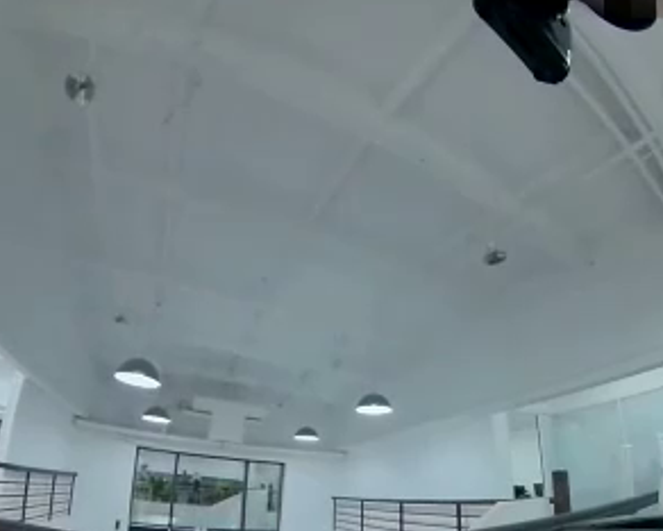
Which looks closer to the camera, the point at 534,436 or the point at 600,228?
the point at 600,228

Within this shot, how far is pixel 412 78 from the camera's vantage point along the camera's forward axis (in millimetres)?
2368

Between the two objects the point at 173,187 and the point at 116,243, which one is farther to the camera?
the point at 116,243

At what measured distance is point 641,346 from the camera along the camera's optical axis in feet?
8.058

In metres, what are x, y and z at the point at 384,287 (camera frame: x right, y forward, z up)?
(0.667, 4.333, -0.260)

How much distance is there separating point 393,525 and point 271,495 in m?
3.144

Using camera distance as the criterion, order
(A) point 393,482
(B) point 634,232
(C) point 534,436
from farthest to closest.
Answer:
1. (A) point 393,482
2. (C) point 534,436
3. (B) point 634,232

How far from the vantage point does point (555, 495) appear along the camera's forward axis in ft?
8.438

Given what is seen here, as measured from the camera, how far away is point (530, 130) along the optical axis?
244.7 cm

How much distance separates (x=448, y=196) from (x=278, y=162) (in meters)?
1.548

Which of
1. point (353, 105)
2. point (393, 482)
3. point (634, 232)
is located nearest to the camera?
point (353, 105)

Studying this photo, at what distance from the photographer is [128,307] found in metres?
4.851

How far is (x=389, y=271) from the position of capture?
4.084 metres

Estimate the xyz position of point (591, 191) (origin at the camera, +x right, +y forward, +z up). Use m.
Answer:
(2.332, 2.705, 0.828)

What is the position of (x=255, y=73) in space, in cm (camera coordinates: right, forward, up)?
(-56.0, 246.2, 137.6)

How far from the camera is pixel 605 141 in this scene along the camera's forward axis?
2.299 m

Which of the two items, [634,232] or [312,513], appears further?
[312,513]

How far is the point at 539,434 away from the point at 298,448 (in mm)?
5221

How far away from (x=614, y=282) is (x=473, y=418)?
2.829 m

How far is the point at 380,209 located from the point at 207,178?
164.1cm

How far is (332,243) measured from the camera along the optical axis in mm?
3832

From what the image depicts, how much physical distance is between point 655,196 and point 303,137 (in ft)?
10.607

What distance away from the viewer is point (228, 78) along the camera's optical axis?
252.7cm
